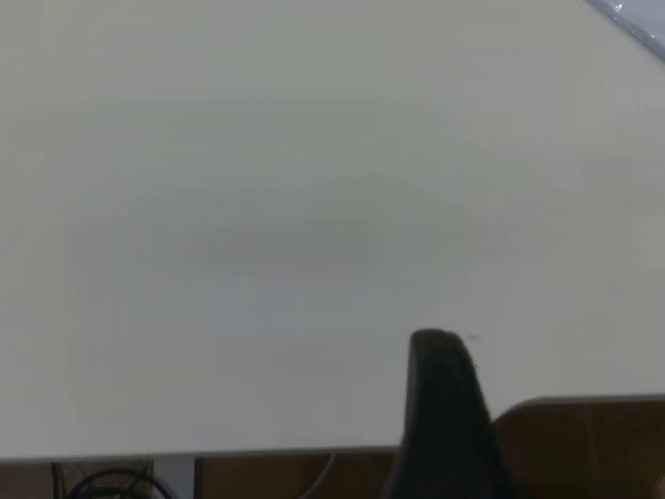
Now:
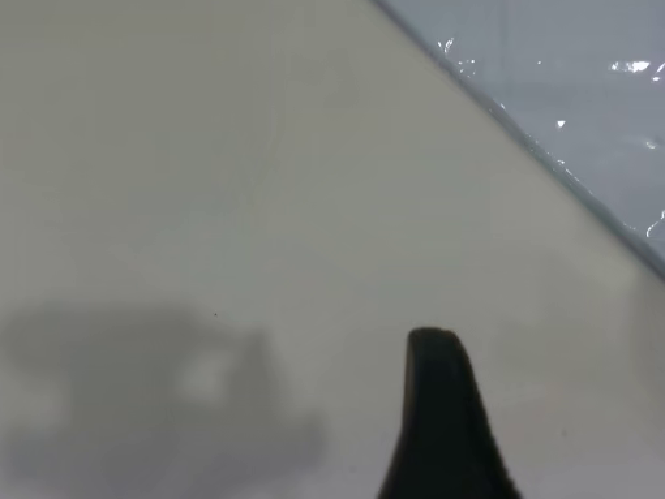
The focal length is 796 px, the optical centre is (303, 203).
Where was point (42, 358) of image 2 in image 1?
[261, 182]
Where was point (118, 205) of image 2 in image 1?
[328, 86]
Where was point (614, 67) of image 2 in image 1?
out of view
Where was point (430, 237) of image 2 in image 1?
[588, 129]
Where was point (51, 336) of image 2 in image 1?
[269, 168]
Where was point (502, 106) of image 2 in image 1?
[656, 38]
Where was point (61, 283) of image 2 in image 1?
[281, 133]
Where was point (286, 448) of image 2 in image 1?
[451, 273]
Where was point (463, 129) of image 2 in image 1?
[620, 53]
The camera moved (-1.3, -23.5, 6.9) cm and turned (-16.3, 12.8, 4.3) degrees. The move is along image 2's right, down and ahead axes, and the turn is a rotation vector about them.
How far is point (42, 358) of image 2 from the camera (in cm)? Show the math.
Same point in image 1: (261, 182)
Lens distortion: small
With the camera's turn undone = (261, 182) rotated by (16.3, -12.8, -4.3) degrees = (59, -48)
Disparity in y = -48 - 358 = -406 px
Pixels from centre = -48 - 203 = -251 px
Depth = (focal length × move down - pixels from centre × move ahead) / disparity = (796 × (-23.5) - (-251) × 6.9) / (-406) = (-18706 - (-1731.9)) / (-406) = -16974.1 / (-406) = 41.8 cm
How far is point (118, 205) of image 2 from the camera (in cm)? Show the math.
Same point in image 1: (328, 86)
Lens distortion: small
With the camera's turn undone = (328, 86) rotated by (16.3, -12.8, -4.3) degrees = (122, -163)
Disparity in y = -163 - 205 = -368 px
Pixels from centre = -163 - 203 = -366 px
Depth = (focal length × move down - pixels from centre × move ahead) / disparity = (796 × (-23.5) - (-366) × 6.9) / (-368) = (-18706 - (-2525.4)) / (-368) = -16180.6 / (-368) = 44.0 cm
